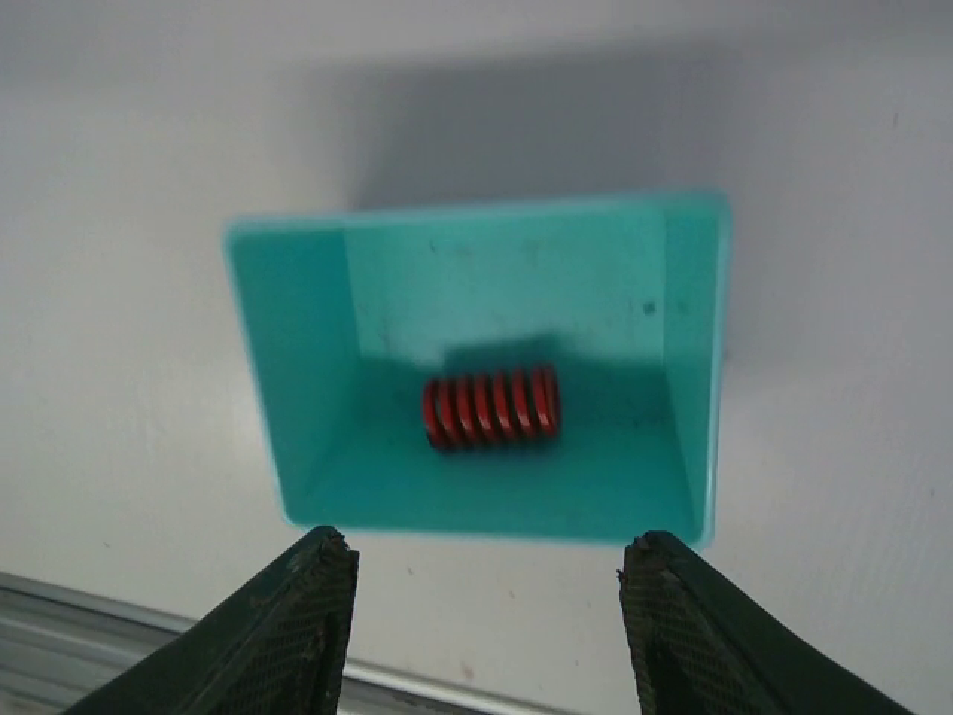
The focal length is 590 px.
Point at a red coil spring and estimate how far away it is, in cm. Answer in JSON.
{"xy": [481, 410], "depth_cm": 22.3}
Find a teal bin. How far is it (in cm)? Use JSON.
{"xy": [365, 306], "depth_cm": 24.9}
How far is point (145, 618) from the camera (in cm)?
34.0
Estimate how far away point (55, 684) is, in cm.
36.8
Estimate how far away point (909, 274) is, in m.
0.211
